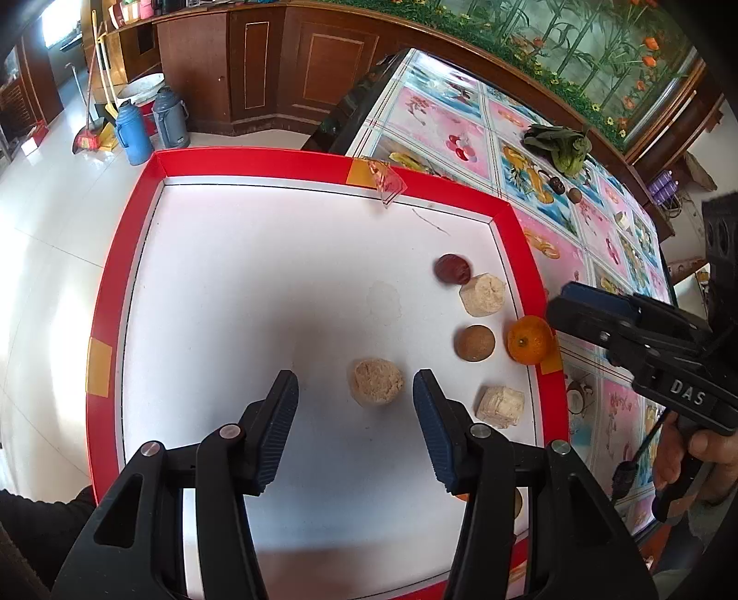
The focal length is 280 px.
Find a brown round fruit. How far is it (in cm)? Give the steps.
Location: (452, 269)
Edges: (451, 283), (454, 254)
Span in pixels = √((454 - 451)² + (283 - 254)²) = 29 px
Physical span ≈ 1.8 cm
Depth = focal length × physical span / span in pixels = 280 × 1.8 / 29 = 17.4 cm
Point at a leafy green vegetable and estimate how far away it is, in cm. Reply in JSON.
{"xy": [570, 147], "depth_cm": 28.0}
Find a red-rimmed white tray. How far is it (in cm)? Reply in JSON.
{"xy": [247, 265], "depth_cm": 14.4}
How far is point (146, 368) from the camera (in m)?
0.110
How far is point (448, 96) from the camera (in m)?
0.328
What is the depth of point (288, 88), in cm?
107.0
